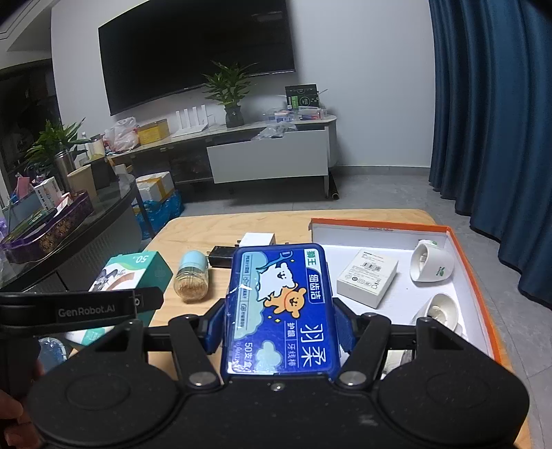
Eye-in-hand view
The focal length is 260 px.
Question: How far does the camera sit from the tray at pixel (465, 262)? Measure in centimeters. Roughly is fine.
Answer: 27 cm or so.

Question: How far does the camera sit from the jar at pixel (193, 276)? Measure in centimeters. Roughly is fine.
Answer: 32 cm or so.

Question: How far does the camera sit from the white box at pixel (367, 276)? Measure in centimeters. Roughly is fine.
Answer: 30 cm or so.

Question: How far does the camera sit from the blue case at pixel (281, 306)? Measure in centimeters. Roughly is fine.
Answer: 12 cm or so.

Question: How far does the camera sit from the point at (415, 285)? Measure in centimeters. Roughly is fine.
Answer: 31 cm or so.

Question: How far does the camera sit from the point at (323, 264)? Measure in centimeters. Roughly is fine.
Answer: 13 cm or so.

